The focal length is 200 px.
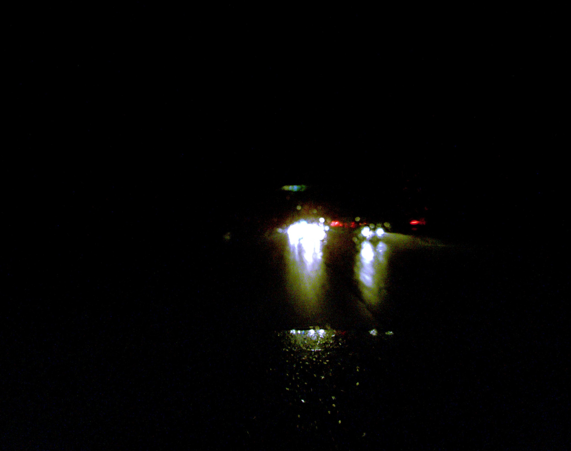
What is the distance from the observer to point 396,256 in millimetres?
9552

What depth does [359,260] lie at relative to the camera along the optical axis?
349 inches

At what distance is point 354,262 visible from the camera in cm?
852

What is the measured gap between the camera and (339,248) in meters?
13.5

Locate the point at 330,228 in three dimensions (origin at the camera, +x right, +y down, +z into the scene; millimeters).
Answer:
(12543, 305, 57408)

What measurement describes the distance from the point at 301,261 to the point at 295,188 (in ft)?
40.6

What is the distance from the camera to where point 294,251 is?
12930 mm

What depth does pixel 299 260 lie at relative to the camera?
31.5 feet

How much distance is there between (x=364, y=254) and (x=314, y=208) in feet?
29.9

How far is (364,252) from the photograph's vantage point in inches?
442

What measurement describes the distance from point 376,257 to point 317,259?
2849 millimetres

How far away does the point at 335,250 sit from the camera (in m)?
12.3

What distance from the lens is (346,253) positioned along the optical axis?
11.3 m

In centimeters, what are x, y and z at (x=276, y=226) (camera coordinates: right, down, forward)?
(-300, -50, 5790)

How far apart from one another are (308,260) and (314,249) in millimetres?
3861

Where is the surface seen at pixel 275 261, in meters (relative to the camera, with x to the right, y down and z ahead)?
(-0.54, 1.57, 9.35)
